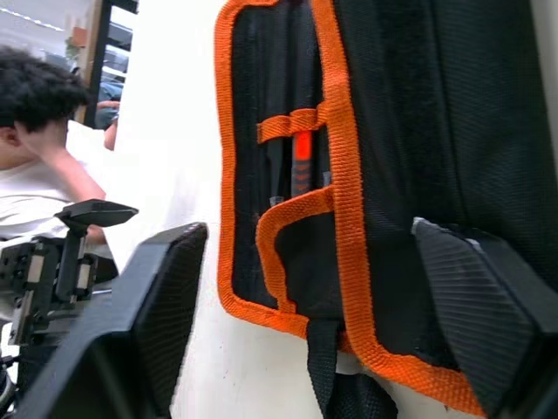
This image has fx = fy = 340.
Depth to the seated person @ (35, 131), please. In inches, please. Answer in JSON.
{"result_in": 32.4}
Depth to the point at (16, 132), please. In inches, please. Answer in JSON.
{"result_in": 32.1}
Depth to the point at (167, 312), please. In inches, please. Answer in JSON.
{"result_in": 2.7}
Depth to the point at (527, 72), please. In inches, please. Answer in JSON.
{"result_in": 3.2}
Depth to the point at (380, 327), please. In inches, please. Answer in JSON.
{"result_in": 4.3}
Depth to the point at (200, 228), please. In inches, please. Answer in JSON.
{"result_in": 3.9}
